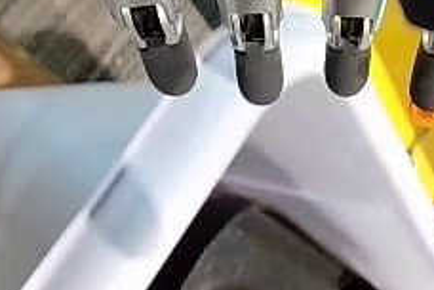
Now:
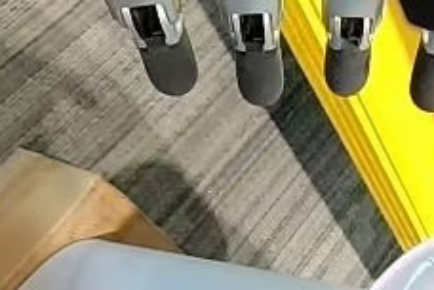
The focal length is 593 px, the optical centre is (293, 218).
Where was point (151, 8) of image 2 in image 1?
on the gripper
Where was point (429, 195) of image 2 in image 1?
hidden
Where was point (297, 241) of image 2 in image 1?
hidden
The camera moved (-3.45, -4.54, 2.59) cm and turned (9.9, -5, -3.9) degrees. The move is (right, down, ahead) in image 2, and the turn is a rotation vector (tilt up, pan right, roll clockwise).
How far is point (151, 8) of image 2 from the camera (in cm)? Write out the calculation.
Same point in image 1: it moves with the camera, so can't triangulate
Depth by eye: about 14.3 cm
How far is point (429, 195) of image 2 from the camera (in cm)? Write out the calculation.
Same point in image 1: hidden, so can't triangulate
Depth by eye: about 76.5 cm
